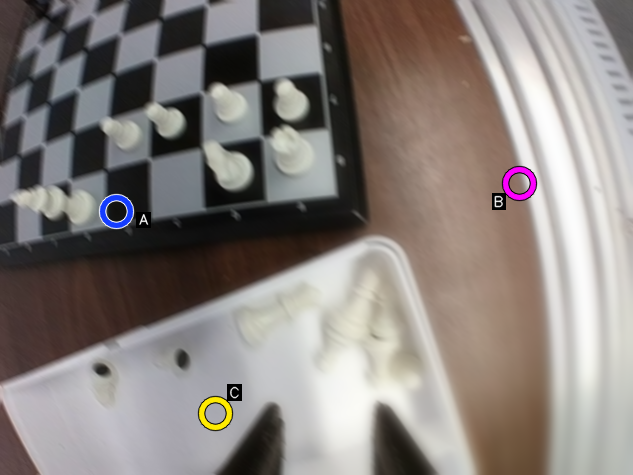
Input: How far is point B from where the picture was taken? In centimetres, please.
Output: It's 16.0 cm away.
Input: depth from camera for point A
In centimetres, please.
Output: Estimated at 15.7 cm.
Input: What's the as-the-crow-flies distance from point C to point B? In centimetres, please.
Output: About 21.2 cm, straight-line.
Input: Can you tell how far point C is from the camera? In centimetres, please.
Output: Its depth is about 16.5 cm.
